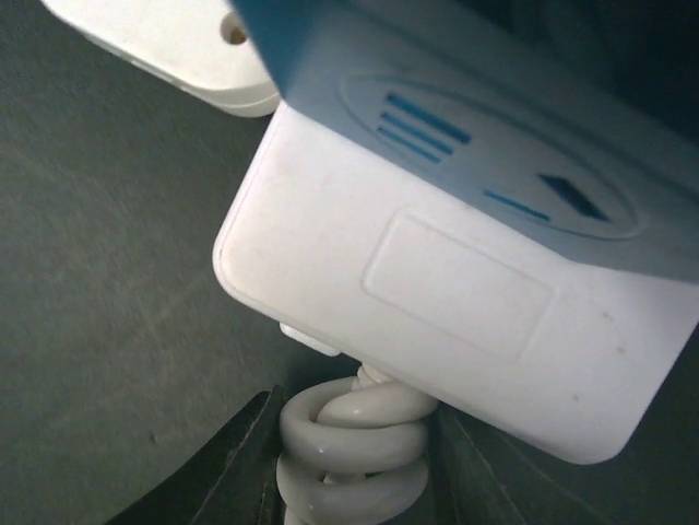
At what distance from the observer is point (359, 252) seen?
2.94 inches

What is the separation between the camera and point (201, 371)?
103 millimetres

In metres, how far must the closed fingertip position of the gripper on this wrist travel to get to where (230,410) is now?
0.032

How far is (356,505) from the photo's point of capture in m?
0.078

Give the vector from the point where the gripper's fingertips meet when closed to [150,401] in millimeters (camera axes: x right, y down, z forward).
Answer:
(-51, 1, 9)

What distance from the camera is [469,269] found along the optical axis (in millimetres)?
75

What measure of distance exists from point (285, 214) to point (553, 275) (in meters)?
0.048

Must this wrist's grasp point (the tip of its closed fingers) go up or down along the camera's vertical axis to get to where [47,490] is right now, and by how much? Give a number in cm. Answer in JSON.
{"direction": "down", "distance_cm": 2.4}

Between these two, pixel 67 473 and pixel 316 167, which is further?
pixel 67 473

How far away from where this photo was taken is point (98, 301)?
10.2cm

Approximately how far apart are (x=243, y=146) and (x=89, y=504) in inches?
3.86

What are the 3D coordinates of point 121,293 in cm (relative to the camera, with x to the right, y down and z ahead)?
(-5.3, 0.7, 10.2)

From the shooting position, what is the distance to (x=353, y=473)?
7.9cm

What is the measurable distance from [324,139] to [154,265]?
0.179 ft

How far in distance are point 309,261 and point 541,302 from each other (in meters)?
0.041

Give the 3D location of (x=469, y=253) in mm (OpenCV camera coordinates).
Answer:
(22, -2, 75)

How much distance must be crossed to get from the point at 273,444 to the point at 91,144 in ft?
0.258

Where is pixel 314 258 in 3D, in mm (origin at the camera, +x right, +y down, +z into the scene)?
(-5, -1, 75)

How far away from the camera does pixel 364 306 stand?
0.076 meters

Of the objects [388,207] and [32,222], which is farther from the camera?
[32,222]

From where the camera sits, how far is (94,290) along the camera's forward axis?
10.2cm

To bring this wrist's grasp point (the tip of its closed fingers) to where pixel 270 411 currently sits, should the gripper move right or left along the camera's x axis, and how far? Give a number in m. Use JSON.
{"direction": "left", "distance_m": 0.017}

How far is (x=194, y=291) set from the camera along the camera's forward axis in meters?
0.101

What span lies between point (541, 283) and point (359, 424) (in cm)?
4.2

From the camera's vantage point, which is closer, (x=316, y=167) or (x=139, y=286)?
(x=316, y=167)
